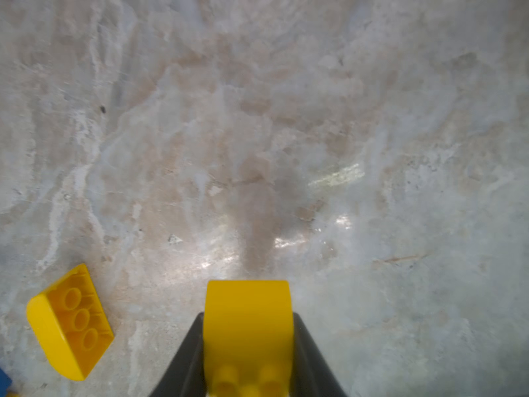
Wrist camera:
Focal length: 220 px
<question>Work out how long the yellow curved plastic brick near <65, 312> is.</question>
<answer>64 mm</answer>
<question>How far off is the yellow curved plastic brick near <65, 312> from whoever took this picture?</question>
<answer>140 mm</answer>
